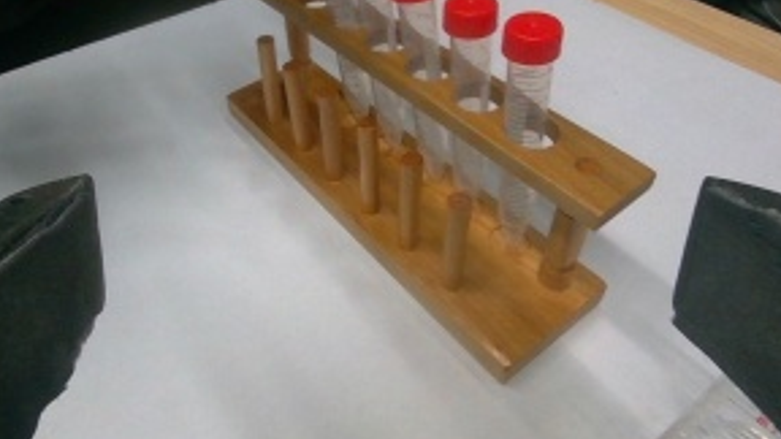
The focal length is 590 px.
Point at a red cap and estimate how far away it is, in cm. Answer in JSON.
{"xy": [532, 28], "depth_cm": 21.0}
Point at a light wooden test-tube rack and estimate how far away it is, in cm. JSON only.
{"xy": [505, 294], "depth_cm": 26.6}
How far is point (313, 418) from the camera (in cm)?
24.6
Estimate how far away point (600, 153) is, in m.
0.227
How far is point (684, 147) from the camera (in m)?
0.349
